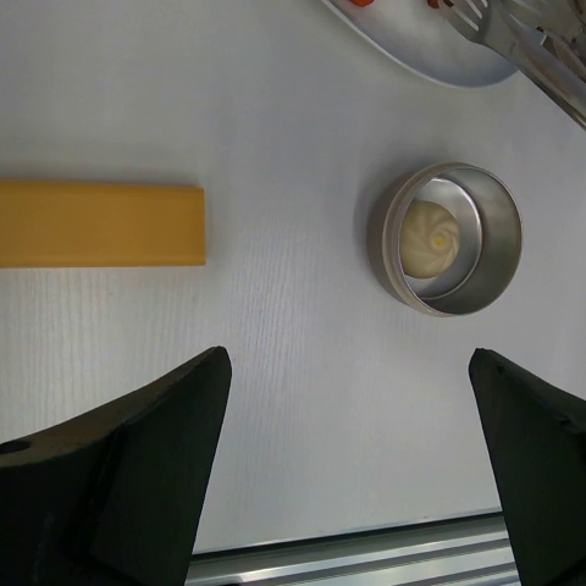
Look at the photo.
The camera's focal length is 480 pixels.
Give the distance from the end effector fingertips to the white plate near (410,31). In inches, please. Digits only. 11.8
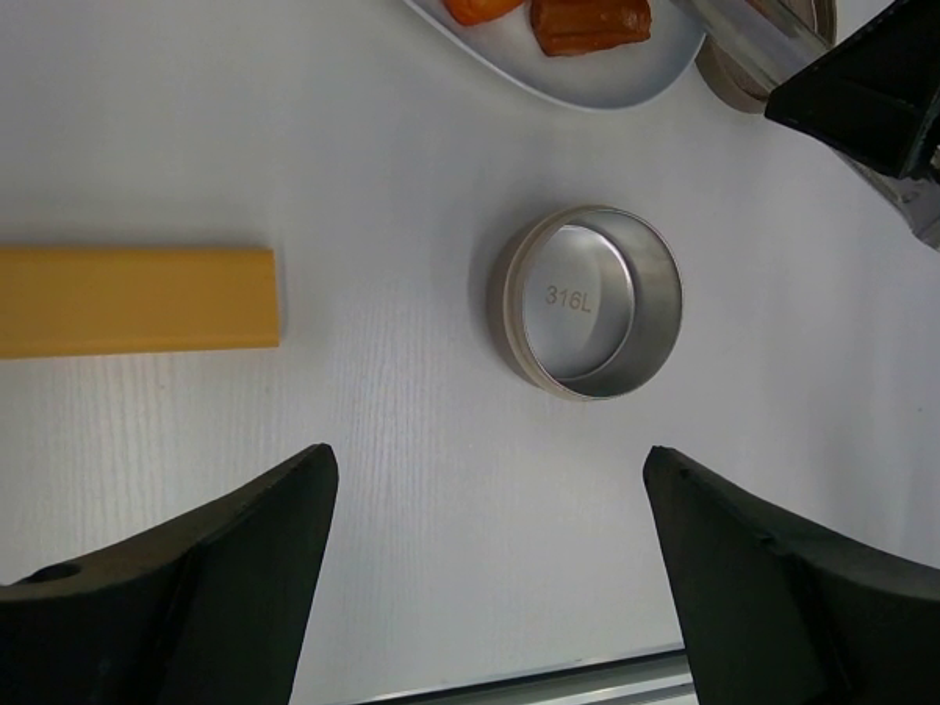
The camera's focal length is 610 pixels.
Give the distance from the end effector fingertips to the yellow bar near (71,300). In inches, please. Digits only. 9.5
